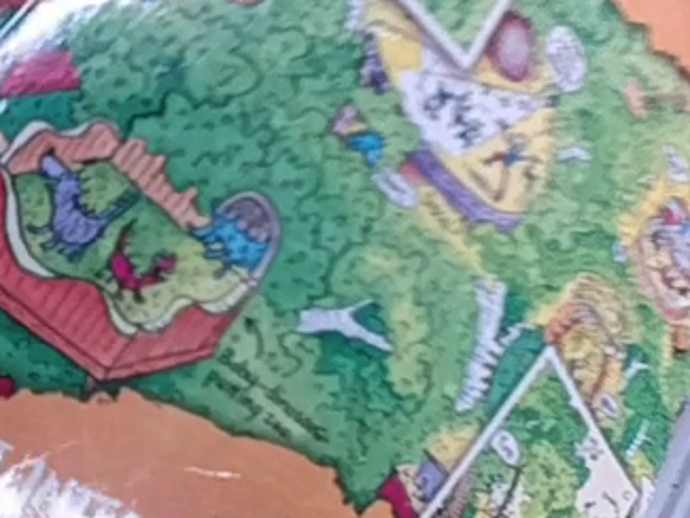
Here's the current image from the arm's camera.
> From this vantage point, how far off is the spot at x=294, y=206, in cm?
8.1
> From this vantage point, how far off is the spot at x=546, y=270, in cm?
10.3
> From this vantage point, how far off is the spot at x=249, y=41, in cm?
7.8
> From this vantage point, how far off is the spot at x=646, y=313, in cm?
11.6
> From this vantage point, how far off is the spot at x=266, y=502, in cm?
7.9
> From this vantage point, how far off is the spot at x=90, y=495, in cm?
6.8
